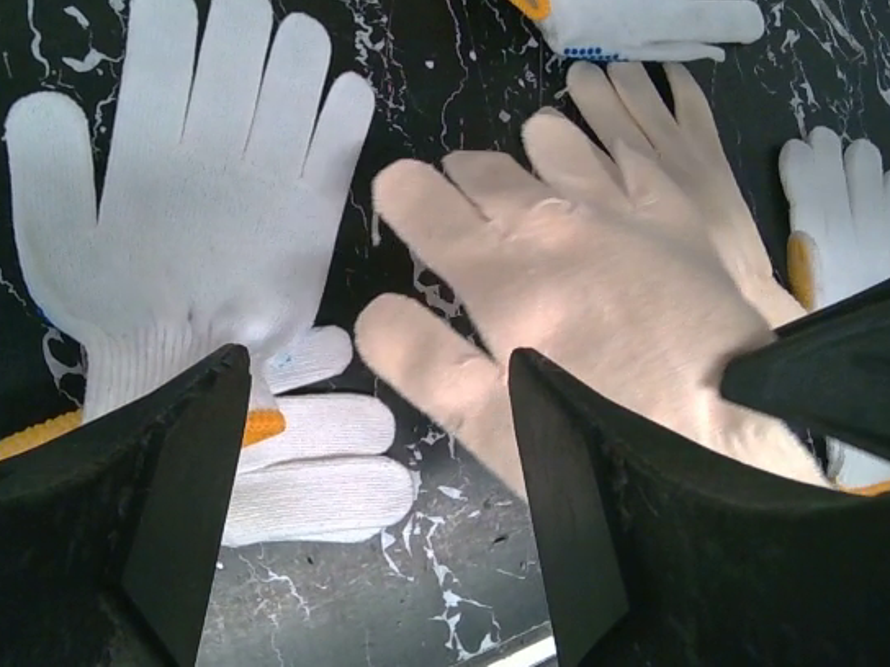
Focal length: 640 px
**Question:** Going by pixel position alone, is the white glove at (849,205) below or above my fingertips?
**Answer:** above

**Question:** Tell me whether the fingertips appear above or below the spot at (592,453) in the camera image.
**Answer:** above

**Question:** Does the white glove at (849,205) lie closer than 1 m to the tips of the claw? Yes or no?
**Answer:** yes

